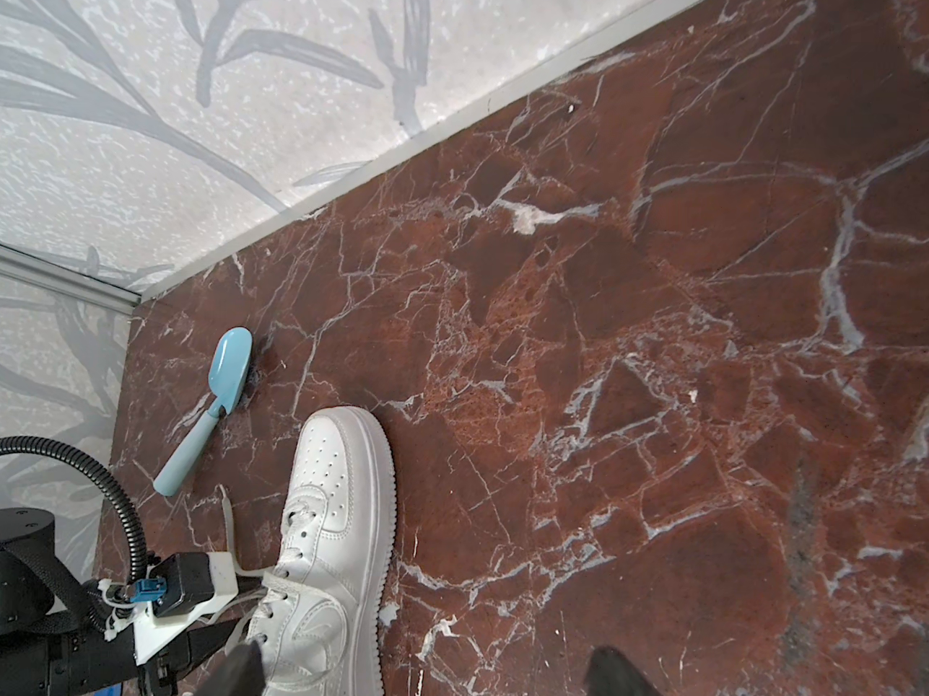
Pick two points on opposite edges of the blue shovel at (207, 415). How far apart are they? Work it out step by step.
Physical size: about 20.0 cm
Edges: (170, 495), (248, 330)
Apparent size = sqrt((248 - 170)^2 + (495 - 330)^2) = 183 px
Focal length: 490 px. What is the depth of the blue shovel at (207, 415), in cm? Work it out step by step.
Depth = focal length * physical size / apparent size = 490 * 20.0 / 183 = 53.6 cm
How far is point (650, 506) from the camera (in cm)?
27.5
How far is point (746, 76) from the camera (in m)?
0.288
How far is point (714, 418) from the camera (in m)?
0.265
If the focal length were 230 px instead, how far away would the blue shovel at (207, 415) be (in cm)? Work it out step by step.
Depth = focal length * physical size / apparent size = 230 * 20.0 / 183 = 25.1 cm
